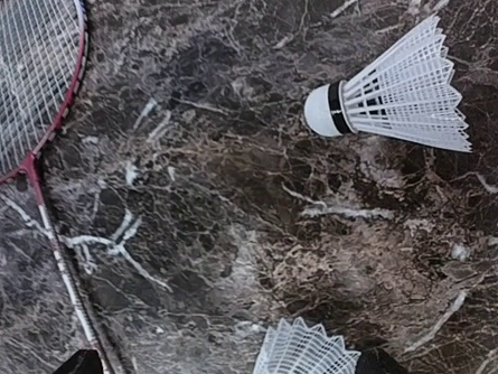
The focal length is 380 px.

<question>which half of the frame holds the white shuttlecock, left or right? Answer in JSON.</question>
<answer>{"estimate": "right"}</answer>
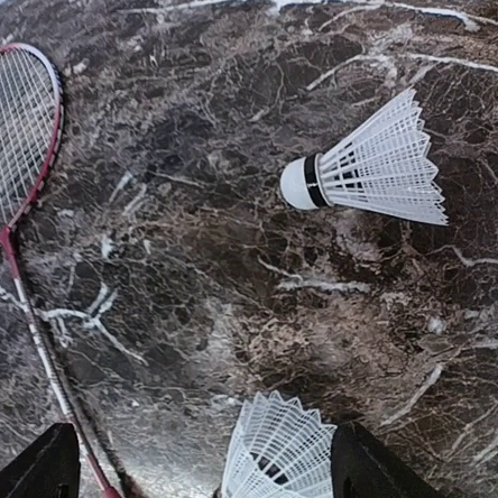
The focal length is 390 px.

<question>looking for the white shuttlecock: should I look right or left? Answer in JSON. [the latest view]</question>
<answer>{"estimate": "right"}</answer>
